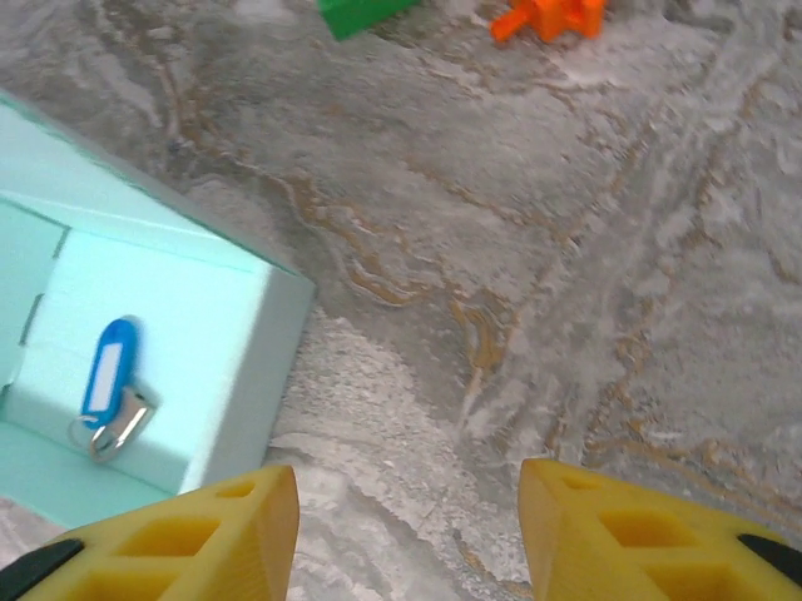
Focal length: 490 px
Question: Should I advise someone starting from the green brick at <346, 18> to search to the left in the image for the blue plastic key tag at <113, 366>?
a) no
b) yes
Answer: b) yes

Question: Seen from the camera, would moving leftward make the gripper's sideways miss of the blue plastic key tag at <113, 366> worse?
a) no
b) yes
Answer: a) no

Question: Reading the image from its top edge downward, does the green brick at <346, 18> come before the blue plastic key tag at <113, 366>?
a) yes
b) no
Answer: a) yes

